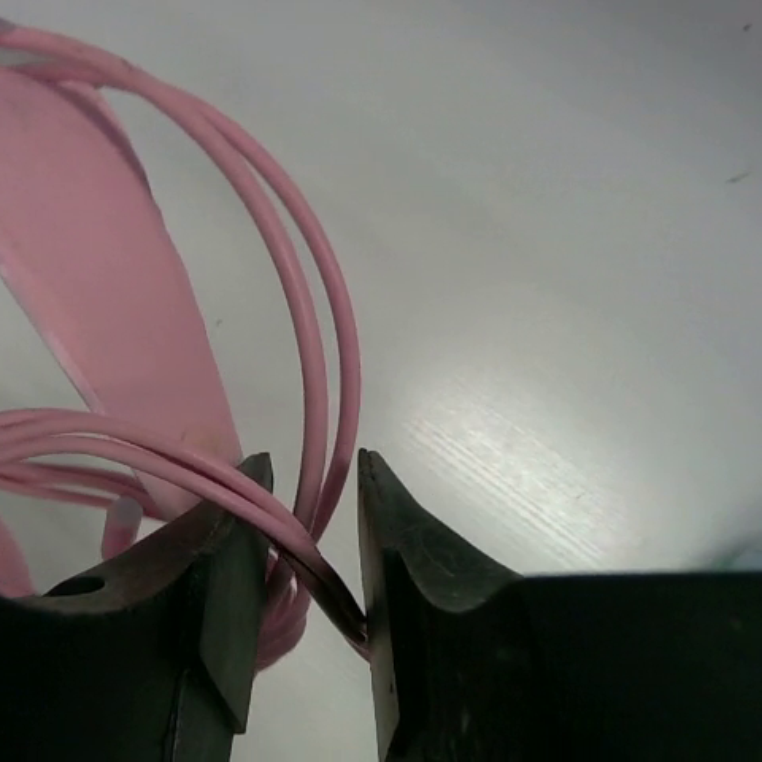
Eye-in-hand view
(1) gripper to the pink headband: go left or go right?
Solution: left
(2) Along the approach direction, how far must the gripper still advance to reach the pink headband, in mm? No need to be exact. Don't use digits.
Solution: forty-six millimetres
